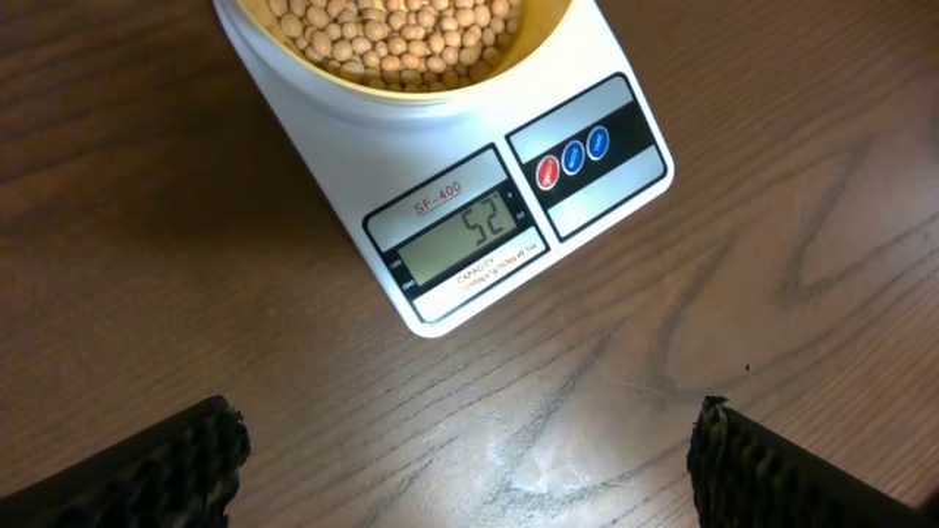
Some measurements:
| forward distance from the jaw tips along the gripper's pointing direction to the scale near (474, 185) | 0.133 metres |
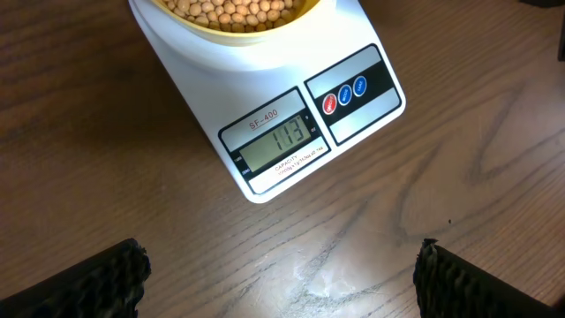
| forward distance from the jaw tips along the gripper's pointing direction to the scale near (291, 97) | 0.138 metres |
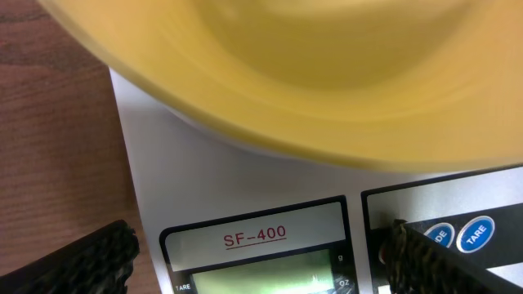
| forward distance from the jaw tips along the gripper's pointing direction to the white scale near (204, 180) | 0.007 metres |
